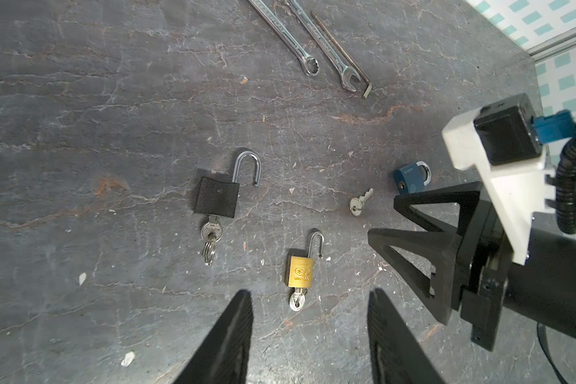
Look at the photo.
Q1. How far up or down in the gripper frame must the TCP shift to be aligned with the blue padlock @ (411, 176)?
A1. 3.6 in down

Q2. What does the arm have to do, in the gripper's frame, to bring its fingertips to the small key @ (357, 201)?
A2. 2.3 in right; 3.7 in down; 7.3 in forward

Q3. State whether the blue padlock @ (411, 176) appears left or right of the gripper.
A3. right

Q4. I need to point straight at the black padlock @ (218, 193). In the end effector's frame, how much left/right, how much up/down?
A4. 2.8 in left; 1.6 in down

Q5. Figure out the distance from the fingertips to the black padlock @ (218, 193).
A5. 5.9 in

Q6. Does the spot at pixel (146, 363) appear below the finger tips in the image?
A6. yes

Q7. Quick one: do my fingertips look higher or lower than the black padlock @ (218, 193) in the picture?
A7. lower

